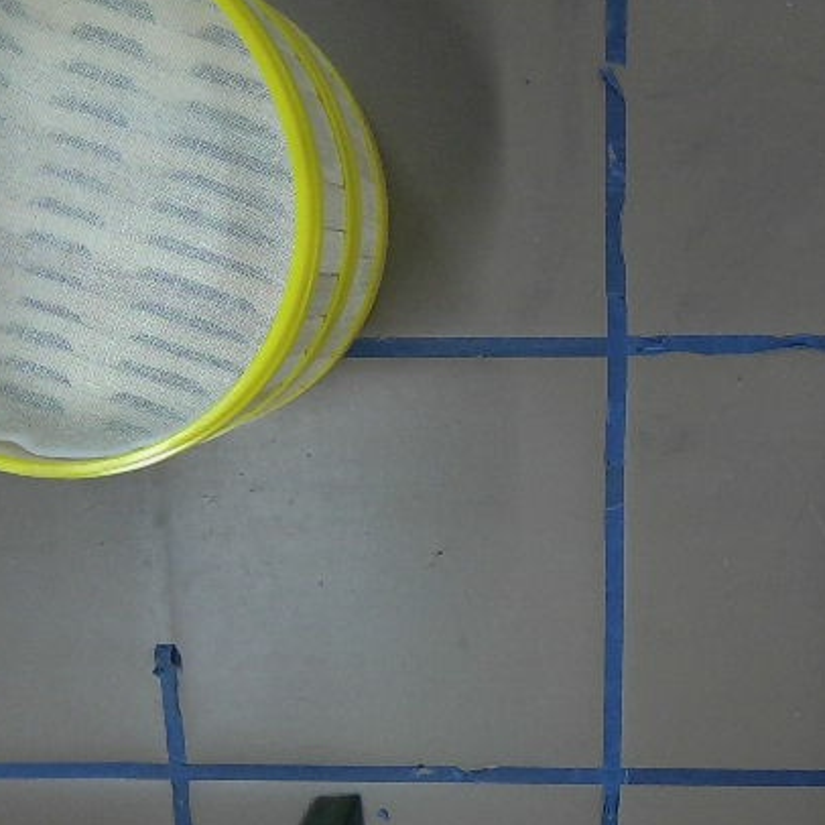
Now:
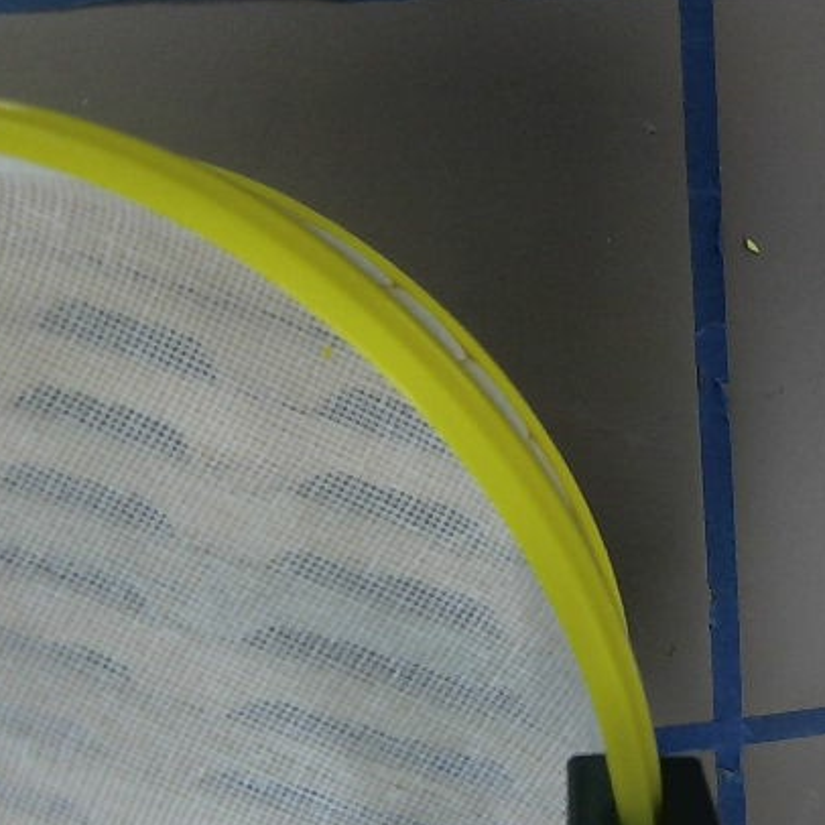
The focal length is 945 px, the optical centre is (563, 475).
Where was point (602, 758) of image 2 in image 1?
moved
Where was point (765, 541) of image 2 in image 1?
out of view
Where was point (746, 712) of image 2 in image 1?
out of view
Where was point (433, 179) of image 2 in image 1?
out of view
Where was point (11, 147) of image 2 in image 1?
out of view
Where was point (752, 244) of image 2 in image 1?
out of view
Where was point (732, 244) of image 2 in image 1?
out of view
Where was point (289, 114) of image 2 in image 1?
out of view
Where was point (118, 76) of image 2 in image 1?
out of view
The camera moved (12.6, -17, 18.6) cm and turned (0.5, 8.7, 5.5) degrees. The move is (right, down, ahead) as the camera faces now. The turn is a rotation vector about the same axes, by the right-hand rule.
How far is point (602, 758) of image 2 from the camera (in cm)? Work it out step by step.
Same point in image 1: it moved, so can't triangulate
Estimated depth ≈ 15.8 cm
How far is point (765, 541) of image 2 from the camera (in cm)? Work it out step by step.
Same point in image 1: out of view, so can't triangulate
Estimated depth ≈ 30.9 cm
